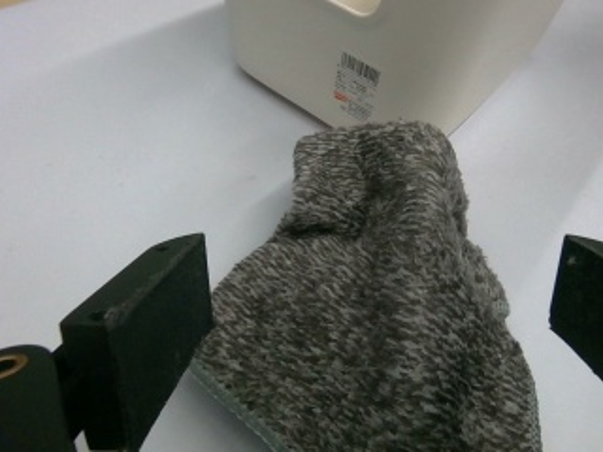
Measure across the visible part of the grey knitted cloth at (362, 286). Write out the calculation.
True size ~ 11.8 cm
Edges: (219, 286), (500, 286)
Size in the image = 500 - 219 = 281 px
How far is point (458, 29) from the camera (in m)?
0.18
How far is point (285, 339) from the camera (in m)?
0.14
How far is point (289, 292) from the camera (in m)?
0.15
